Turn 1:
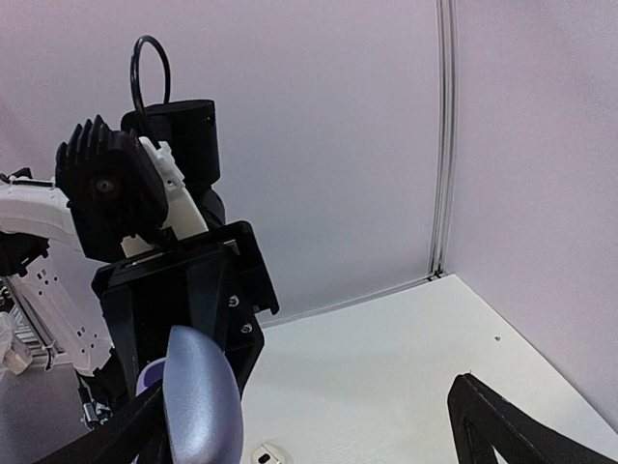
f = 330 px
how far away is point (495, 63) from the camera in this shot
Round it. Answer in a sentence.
Point (495, 63) is at a depth of 50 centimetres.

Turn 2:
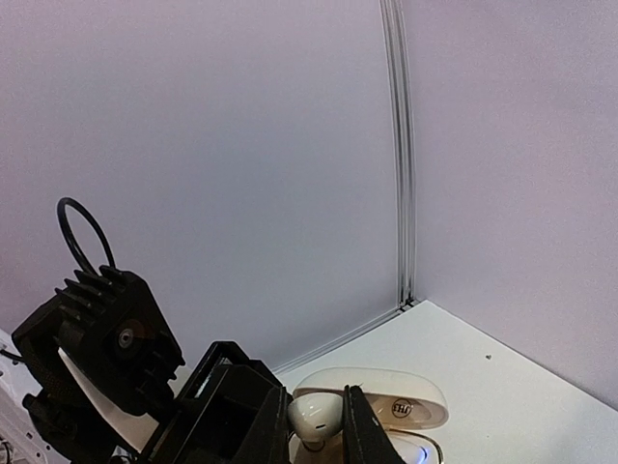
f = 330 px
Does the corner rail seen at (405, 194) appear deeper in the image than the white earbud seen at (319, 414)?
Yes

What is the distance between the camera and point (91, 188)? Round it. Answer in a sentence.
The estimated depth of point (91, 188) from the camera is 42 centimetres.

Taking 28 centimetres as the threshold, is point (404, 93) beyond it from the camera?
Yes

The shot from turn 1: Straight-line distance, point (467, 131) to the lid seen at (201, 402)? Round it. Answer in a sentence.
Going straight from point (467, 131) to the lid seen at (201, 402) covers 72 centimetres.

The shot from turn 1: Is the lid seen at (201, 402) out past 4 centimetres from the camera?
Yes

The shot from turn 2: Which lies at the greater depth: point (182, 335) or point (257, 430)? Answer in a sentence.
Measured from the camera, the farther of point (182, 335) and point (257, 430) is point (182, 335).

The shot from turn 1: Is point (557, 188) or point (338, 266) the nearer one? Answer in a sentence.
Between point (338, 266) and point (557, 188), the nearer to the camera turns out to be point (557, 188).

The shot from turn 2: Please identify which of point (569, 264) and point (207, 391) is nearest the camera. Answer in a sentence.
Of point (569, 264) and point (207, 391), the shallower in depth is point (207, 391).

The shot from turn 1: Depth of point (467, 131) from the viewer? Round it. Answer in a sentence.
Point (467, 131) sits 63 centimetres from the camera.

